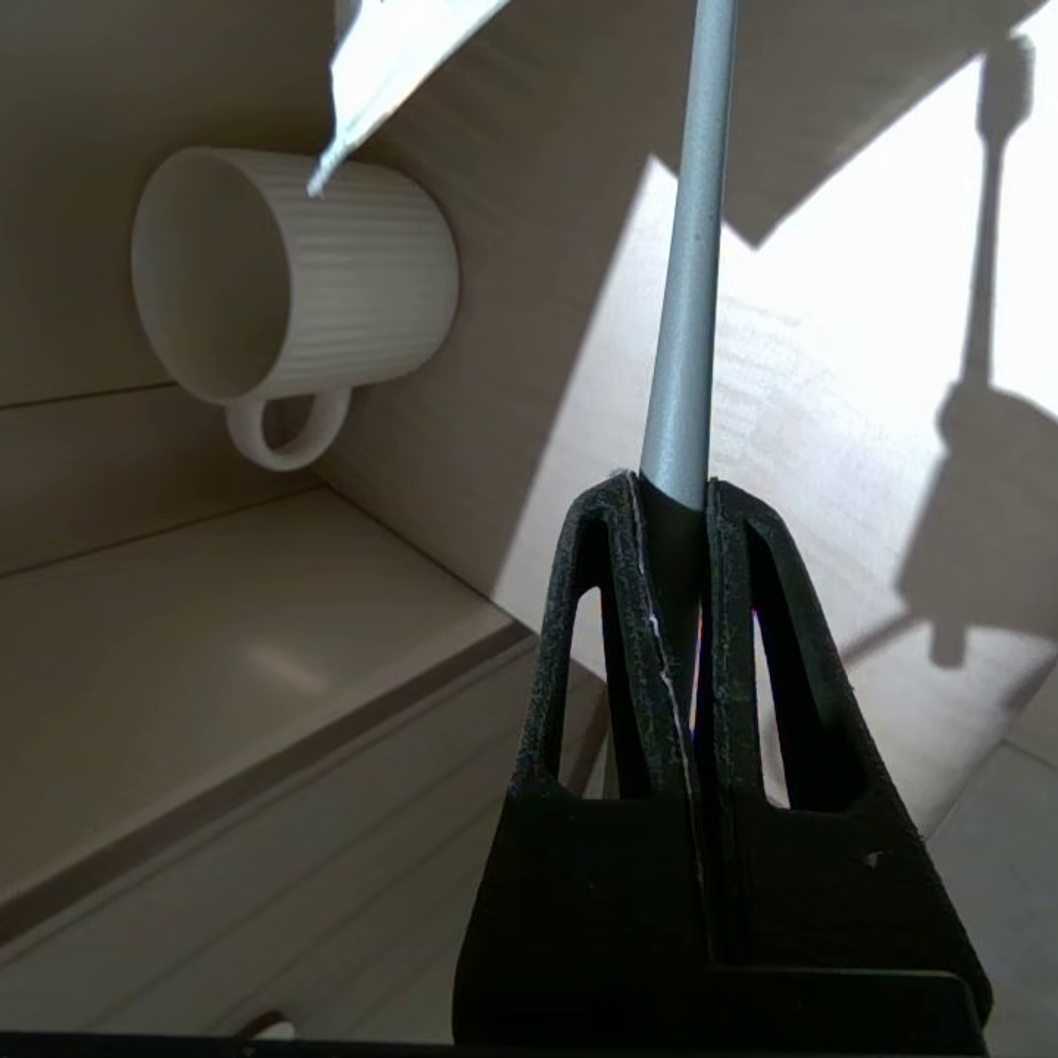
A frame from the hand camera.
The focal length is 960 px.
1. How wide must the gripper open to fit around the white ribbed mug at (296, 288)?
About 4.6 inches
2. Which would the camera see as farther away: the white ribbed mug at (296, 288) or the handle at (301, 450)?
The handle
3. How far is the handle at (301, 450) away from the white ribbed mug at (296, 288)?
About 3.9 inches
